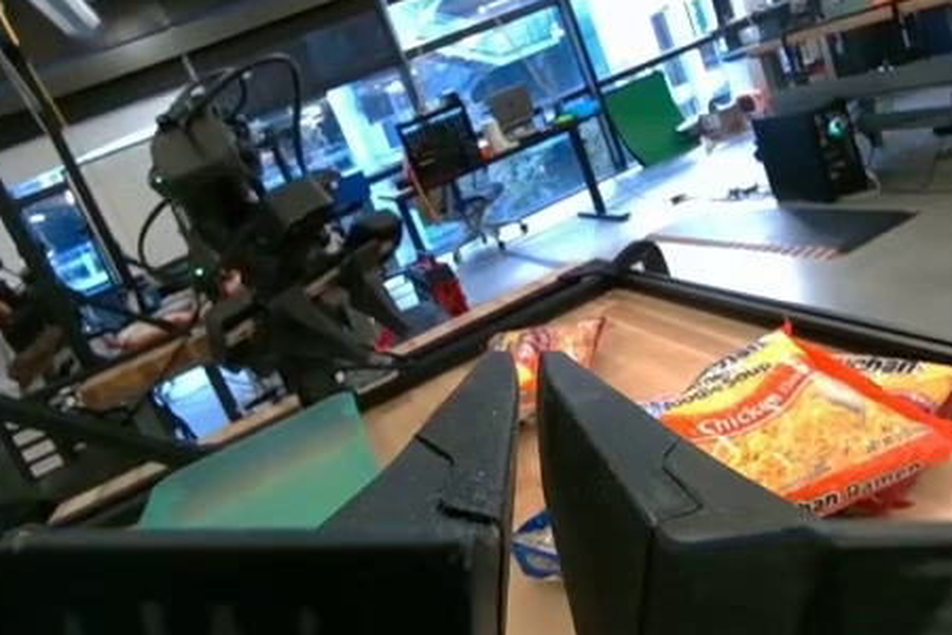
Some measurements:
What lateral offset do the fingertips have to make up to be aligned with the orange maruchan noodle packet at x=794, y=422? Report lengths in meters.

Right 0.155 m.

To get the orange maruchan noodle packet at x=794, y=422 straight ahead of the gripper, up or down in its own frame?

Down.

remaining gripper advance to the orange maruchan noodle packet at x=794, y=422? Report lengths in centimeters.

21.3 cm.

